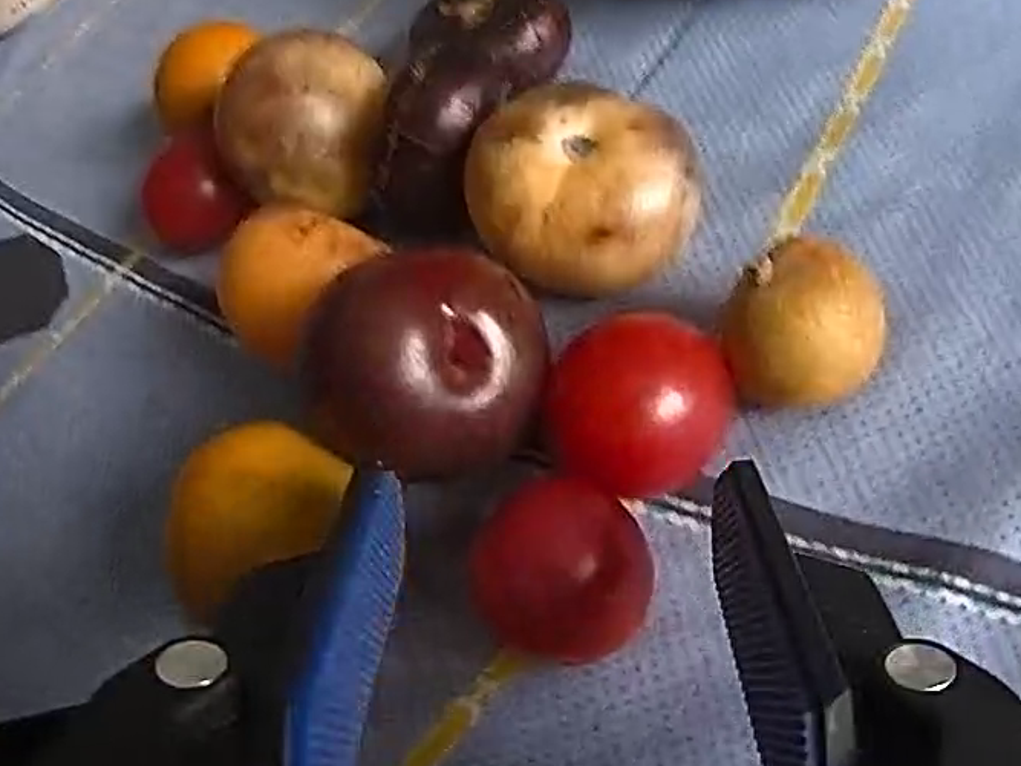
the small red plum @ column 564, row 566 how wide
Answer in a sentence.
In reality, the small red plum @ column 564, row 566 is 2.6 cm wide.
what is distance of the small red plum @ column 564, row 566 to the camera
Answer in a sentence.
The distance between the lens and the small red plum @ column 564, row 566 is 12.4 cm.
